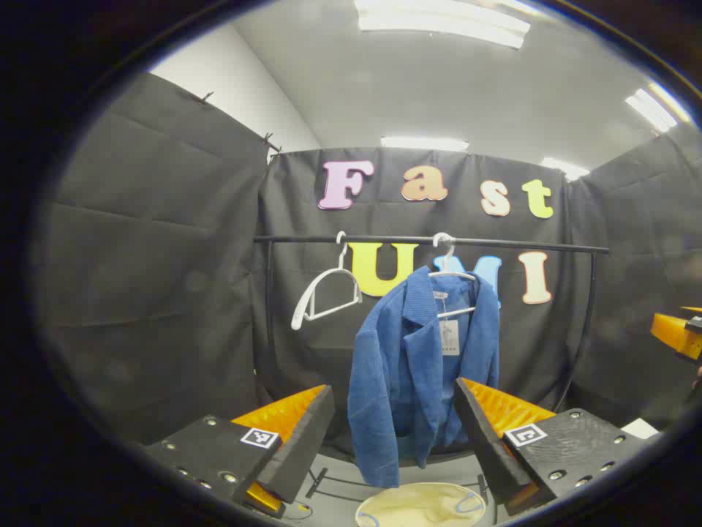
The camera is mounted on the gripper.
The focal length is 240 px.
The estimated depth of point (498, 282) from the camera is 854 mm.
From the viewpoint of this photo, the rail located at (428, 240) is 503 mm away.
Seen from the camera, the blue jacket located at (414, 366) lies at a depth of 387 mm.
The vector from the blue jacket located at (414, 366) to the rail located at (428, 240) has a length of 309 mm.
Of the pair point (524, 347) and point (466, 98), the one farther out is point (466, 98).
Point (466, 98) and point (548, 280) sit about 2045 mm from each other.
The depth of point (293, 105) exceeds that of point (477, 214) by 1047 mm.
